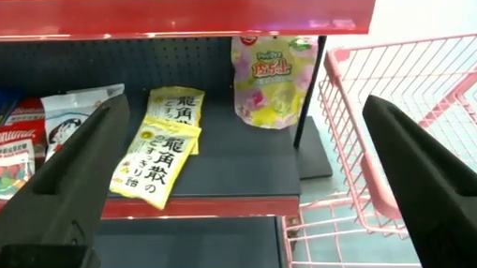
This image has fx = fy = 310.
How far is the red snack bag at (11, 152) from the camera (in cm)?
62.8
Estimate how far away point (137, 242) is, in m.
0.911
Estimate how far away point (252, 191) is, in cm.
59.5
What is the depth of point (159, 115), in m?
0.688
